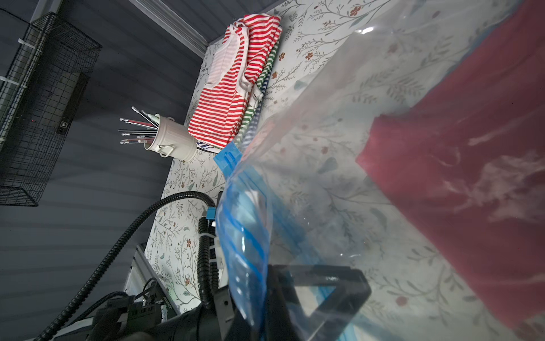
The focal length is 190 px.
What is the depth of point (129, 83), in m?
0.592
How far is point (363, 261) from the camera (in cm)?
21.9
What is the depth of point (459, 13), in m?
0.217
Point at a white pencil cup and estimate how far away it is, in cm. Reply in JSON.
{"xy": [174, 143], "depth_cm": 49.8}
